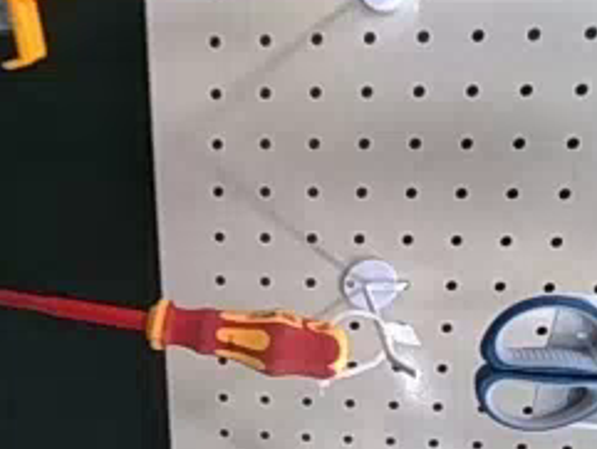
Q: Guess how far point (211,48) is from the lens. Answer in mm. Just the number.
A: 310
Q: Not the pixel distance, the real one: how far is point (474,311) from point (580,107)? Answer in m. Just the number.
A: 0.131
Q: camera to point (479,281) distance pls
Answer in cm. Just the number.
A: 34.6
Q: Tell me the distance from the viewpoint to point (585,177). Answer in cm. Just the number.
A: 33.2
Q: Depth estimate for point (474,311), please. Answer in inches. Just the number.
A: 13.8
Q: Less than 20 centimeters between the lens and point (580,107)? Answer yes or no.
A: No.
